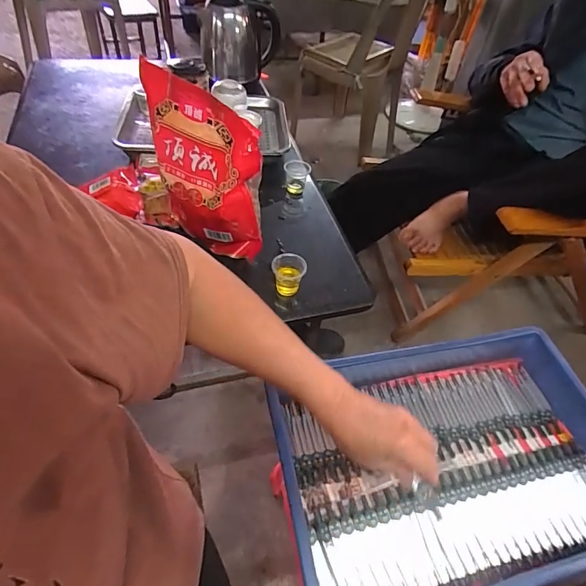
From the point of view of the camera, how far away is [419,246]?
0.99m

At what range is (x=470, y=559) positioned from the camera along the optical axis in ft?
1.53

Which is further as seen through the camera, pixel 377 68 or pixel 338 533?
pixel 377 68

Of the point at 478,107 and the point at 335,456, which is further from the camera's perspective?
the point at 478,107

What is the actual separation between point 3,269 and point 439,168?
3.421ft

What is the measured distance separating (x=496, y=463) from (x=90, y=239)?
21.77 inches

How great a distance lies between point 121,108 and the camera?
91.1 cm

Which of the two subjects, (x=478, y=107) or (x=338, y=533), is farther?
(x=478, y=107)

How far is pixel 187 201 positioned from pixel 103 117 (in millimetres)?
487

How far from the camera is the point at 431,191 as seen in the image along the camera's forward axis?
1.00m

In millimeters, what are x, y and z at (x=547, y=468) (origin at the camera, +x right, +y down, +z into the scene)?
(331, 228, 525)

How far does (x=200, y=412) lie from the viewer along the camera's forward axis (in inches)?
40.49

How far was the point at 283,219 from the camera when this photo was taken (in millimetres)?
773

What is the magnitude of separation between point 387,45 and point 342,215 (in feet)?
3.14

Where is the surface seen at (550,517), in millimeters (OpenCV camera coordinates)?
(317, 275, 498)

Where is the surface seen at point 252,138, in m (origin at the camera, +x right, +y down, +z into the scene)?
(-0.048, -0.186, 0.488)

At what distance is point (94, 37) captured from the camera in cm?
190.4

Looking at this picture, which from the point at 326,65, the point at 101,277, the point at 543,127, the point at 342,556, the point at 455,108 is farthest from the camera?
the point at 326,65

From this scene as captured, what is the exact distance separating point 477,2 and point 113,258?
2.00 meters

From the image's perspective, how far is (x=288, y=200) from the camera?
80.5cm

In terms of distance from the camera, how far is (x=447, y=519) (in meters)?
0.48

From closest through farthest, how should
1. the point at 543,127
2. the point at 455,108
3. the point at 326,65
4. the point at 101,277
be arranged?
the point at 101,277, the point at 543,127, the point at 455,108, the point at 326,65

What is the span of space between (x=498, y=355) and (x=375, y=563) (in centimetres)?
34.1
